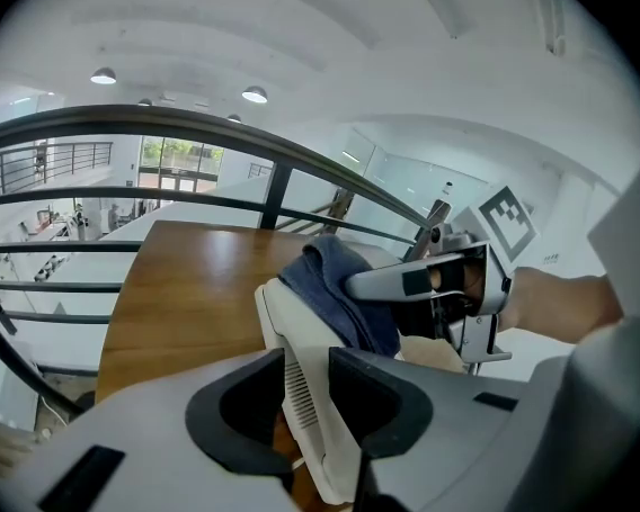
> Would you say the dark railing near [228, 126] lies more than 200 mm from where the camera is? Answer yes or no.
Yes
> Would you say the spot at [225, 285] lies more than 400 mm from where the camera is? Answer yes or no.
No
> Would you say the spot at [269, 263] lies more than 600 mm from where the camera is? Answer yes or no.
No
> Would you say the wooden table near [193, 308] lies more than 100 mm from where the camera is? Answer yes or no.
Yes
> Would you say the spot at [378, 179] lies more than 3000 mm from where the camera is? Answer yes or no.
Yes
